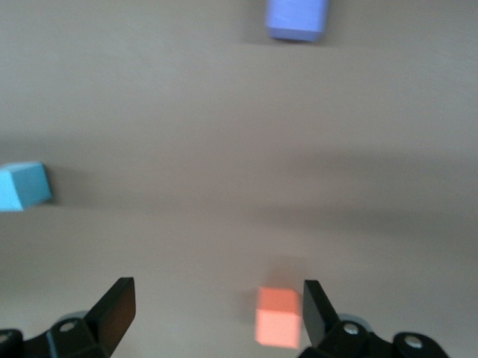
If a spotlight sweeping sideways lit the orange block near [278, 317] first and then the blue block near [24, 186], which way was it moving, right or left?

left

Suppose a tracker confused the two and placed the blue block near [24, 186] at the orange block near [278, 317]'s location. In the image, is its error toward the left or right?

right

